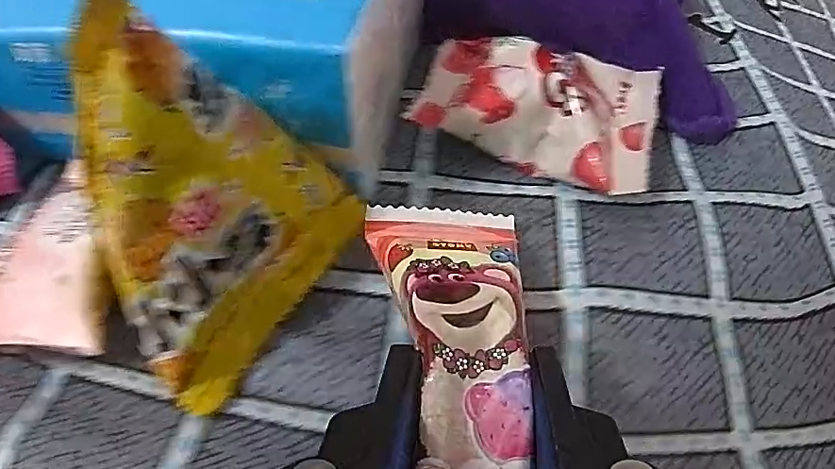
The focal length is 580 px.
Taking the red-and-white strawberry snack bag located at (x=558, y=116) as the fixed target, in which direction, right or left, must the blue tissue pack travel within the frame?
Right
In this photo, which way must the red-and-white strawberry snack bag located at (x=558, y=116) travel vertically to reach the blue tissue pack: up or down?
Up
